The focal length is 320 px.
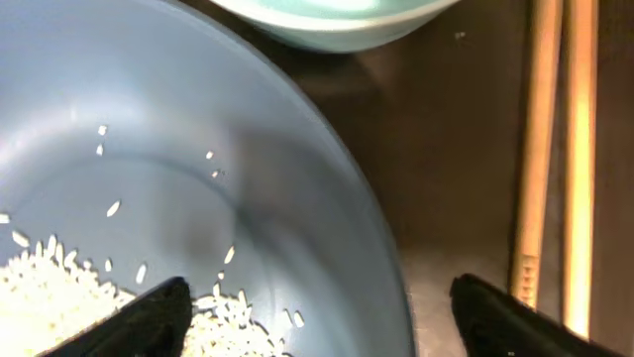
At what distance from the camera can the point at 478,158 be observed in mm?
118

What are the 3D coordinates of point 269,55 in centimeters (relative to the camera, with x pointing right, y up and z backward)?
(-1.9, 4.7, -12.2)

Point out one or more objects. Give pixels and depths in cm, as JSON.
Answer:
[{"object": "rice", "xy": [59, 288], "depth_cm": 12.3}]

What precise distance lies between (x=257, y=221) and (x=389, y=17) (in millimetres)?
81

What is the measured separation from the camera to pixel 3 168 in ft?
0.399

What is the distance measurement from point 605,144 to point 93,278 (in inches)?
7.74

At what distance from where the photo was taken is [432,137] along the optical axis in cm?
11.9

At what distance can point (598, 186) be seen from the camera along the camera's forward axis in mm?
114

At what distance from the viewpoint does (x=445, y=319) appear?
4.69 inches

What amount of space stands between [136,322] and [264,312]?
58 mm

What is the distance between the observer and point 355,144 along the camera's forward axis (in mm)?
121

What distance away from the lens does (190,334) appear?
0.121 m

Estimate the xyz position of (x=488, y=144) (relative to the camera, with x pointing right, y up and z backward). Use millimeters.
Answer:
(62, 13, -118)

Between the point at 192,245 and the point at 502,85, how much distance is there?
130 millimetres

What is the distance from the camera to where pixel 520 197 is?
115 mm
